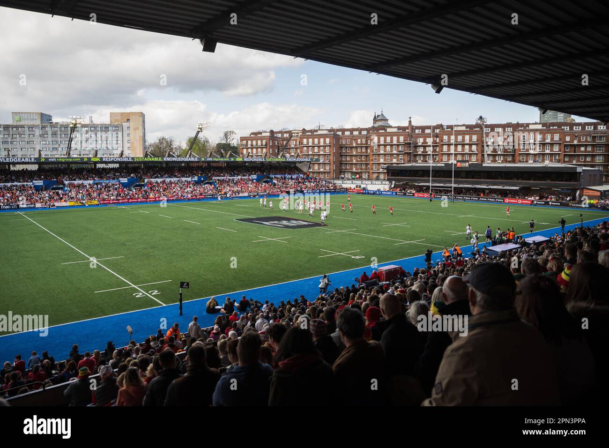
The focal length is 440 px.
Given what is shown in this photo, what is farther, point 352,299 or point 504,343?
point 352,299

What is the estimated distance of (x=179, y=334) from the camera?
45.1 feet

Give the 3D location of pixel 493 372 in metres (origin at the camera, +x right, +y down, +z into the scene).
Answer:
(1.09, 0.86, 2.54)

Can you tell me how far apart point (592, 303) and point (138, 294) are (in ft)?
65.4

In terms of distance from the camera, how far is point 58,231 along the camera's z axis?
129 feet

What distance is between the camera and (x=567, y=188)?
236 ft

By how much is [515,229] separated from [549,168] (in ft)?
136

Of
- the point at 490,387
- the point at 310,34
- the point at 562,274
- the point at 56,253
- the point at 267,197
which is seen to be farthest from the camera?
the point at 267,197

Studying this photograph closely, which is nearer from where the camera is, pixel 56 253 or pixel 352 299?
pixel 352 299

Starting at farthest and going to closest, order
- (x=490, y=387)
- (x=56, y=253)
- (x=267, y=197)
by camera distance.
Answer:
1. (x=267, y=197)
2. (x=56, y=253)
3. (x=490, y=387)

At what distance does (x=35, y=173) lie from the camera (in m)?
70.1

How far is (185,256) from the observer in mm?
28828

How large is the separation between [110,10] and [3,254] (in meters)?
25.5

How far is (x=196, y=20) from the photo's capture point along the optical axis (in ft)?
36.2

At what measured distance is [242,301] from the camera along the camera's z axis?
1772 centimetres

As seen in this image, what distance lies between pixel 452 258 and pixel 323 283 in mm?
9076

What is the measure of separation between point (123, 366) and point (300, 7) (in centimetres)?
883

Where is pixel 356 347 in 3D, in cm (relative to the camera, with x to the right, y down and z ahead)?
(46, 108, 386)

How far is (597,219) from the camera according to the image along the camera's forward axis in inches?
1919

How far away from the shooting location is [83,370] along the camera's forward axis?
7523mm

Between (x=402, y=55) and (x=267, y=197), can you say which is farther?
(x=267, y=197)

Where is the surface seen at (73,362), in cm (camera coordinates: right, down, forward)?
(-542, 326, 1039)

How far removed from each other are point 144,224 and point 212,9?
3660 cm
